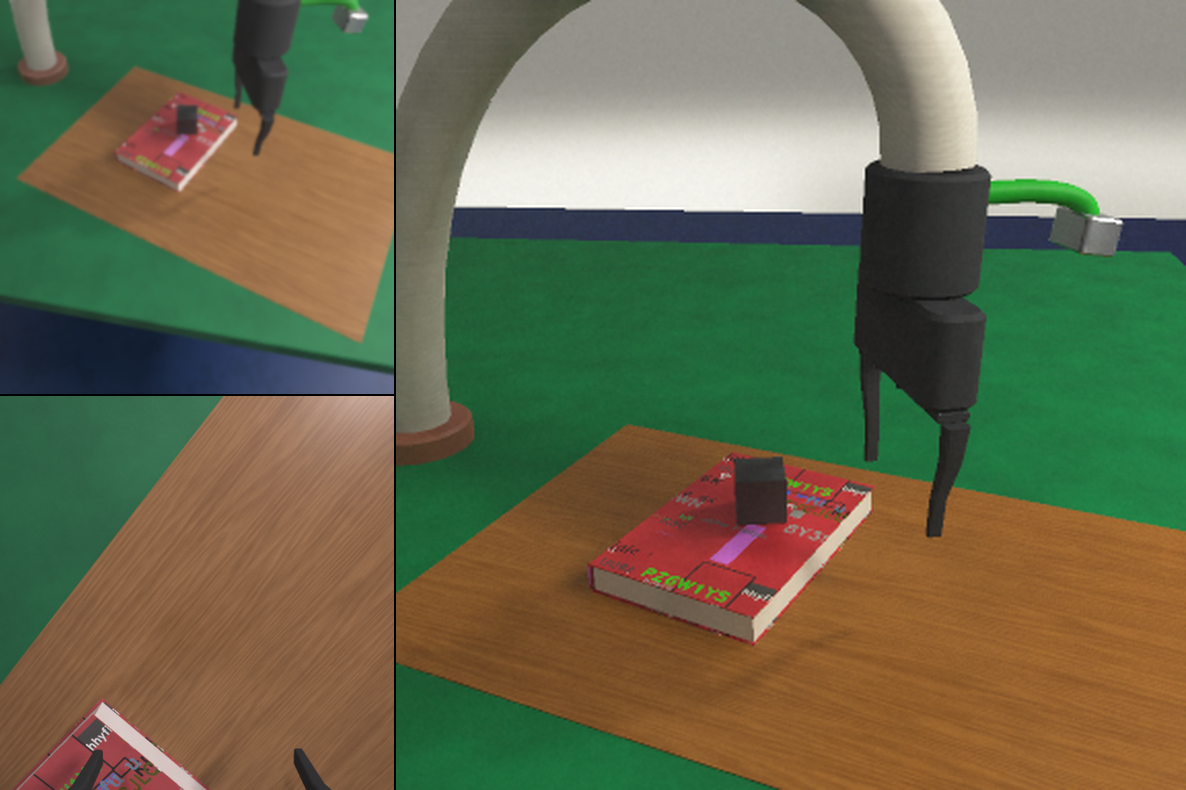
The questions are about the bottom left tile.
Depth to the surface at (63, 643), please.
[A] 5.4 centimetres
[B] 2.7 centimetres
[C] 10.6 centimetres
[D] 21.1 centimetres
D
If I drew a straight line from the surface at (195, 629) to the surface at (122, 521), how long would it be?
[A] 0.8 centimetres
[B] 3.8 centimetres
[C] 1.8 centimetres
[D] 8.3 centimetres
D
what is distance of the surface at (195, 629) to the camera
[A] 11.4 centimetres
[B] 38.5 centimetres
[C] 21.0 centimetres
C
